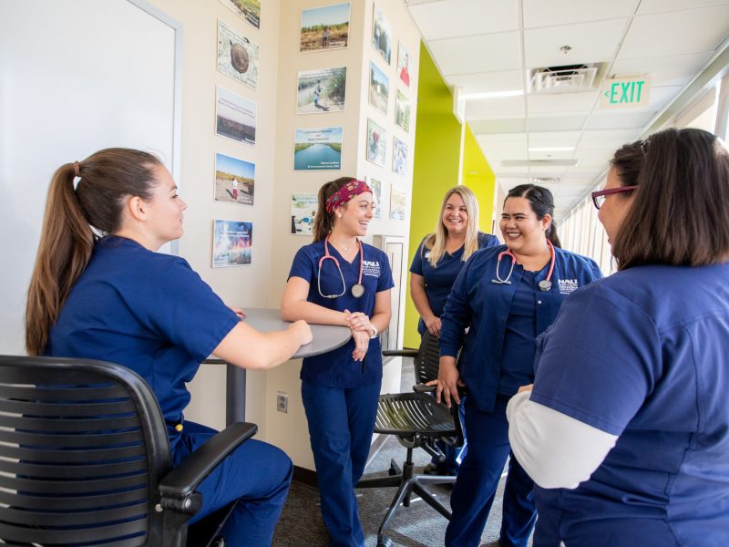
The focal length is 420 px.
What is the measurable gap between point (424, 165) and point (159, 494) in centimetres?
450

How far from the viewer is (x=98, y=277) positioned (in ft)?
2.86

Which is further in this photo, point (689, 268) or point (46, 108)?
point (46, 108)

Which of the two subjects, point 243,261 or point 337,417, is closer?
point 337,417

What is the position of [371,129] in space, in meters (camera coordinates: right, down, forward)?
(0.04, -0.81, 2.35)

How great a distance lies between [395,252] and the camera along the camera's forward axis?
296 centimetres

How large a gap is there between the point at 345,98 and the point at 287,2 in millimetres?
641

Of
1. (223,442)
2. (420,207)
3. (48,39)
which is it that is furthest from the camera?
(420,207)

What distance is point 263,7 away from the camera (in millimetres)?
2139

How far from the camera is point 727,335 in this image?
697mm

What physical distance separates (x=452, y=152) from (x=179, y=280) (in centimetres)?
422

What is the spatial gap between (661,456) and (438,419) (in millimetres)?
1362

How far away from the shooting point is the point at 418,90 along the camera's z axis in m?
4.00

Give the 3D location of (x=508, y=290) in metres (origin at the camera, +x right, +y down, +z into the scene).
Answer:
(0.53, 0.06, 1.55)

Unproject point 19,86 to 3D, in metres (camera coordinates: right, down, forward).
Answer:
(-0.94, -0.51, 1.13)

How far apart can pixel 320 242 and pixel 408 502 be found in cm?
142

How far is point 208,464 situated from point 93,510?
202 millimetres

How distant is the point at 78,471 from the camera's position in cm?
73

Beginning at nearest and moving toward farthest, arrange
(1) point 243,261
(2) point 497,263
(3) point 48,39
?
(3) point 48,39 < (2) point 497,263 < (1) point 243,261

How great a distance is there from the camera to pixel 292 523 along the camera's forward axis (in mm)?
1956

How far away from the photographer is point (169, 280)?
0.89 meters

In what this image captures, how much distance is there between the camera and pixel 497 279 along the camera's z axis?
1588 millimetres

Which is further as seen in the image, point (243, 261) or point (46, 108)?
point (243, 261)
